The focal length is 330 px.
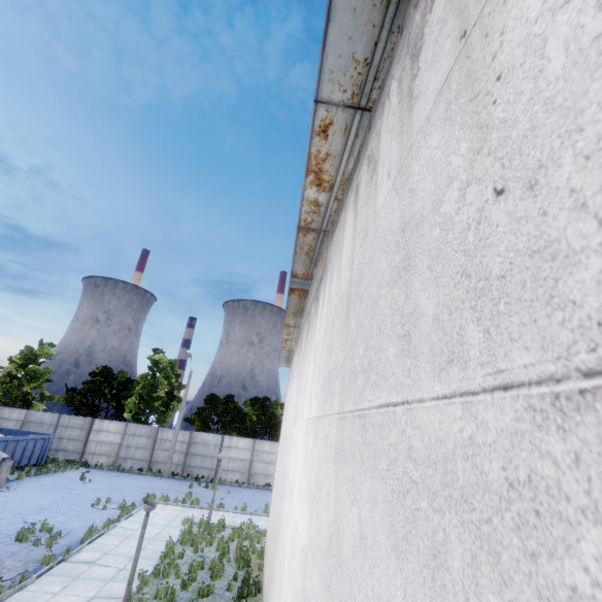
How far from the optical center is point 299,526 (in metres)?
4.16

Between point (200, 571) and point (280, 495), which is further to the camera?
point (200, 571)

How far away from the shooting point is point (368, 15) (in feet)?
8.24

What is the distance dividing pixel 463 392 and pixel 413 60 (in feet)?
6.88

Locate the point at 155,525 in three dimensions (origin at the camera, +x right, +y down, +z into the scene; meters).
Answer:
(-7.02, 10.82, 16.01)

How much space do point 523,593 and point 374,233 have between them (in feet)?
6.80

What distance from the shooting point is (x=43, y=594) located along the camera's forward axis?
30.6 ft

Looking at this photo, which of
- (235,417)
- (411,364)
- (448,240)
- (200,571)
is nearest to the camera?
(448,240)

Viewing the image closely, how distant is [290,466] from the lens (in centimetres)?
699

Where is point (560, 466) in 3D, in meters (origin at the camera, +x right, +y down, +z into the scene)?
(0.49, 0.31, 0.62)

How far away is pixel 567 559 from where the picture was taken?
0.58 metres

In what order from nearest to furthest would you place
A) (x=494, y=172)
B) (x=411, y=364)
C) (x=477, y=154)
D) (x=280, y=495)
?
1. (x=494, y=172)
2. (x=477, y=154)
3. (x=411, y=364)
4. (x=280, y=495)

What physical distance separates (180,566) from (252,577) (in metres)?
2.63

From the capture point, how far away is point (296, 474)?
547 centimetres

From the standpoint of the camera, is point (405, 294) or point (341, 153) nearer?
point (405, 294)

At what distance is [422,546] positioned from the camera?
109 centimetres

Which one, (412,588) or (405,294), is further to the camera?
(405,294)

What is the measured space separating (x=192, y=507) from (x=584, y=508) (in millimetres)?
23644

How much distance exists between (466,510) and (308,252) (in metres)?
6.27

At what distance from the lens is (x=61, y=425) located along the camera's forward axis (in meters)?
29.3

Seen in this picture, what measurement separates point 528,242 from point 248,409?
3935 cm

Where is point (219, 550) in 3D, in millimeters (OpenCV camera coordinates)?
(-3391, 10384, 13761)

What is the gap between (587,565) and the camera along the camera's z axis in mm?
549
